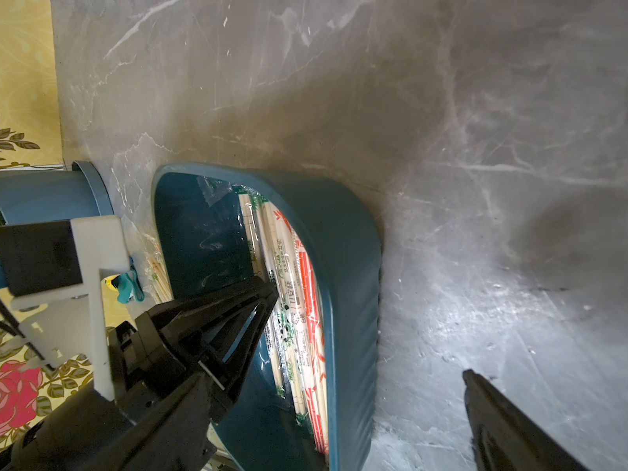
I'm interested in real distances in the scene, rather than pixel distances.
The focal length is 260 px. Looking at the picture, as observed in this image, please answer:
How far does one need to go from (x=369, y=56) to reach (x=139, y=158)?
1.129 ft

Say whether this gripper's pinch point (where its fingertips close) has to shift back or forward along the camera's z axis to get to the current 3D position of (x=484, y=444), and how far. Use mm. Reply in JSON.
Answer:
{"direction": "back", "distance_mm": 18}

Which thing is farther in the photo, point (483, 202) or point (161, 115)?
point (161, 115)

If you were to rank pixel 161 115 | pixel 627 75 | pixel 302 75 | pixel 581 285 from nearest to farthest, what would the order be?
1. pixel 627 75
2. pixel 581 285
3. pixel 302 75
4. pixel 161 115

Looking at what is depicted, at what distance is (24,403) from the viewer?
0.57m

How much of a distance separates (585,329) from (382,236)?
95mm

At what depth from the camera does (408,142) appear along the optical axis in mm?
131

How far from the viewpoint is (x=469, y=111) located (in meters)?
0.11

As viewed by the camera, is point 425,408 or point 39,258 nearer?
point 39,258

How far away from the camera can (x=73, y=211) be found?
1.559 feet

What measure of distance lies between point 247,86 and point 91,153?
472 millimetres

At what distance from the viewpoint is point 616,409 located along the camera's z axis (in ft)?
0.34

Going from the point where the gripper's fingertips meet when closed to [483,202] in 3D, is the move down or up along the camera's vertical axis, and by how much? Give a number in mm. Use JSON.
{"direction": "up", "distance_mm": 65}

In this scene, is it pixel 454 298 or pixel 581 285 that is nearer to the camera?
pixel 581 285

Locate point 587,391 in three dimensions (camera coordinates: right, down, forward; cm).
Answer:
(12.0, 6.4, 11.0)

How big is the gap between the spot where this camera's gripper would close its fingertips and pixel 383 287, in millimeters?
82

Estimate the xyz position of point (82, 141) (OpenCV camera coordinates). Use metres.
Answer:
(-0.432, -0.164, 0.515)

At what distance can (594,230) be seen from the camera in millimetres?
95

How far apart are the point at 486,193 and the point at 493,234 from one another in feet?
0.06

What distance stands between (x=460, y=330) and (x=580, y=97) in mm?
107

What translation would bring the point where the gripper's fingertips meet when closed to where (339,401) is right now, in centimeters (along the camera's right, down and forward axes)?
(0.7, 2.3, 3.1)

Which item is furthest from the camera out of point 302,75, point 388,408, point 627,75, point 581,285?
point 388,408

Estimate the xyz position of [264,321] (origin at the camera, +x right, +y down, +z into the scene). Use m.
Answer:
(-0.036, 0.059, 0.197)

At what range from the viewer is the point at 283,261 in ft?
0.64

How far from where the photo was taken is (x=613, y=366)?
4.00 inches

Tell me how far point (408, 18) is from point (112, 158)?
1.577 ft

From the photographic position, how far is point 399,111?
129 mm
